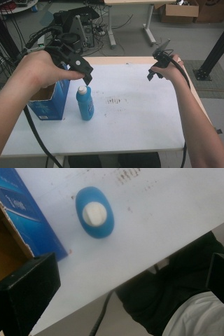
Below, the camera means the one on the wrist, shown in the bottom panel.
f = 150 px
[INFO] the white cap at [94, 213] width: 3.2 cm.
[INFO] the white cap at [94, 213] depth estimate: 19.7 cm.
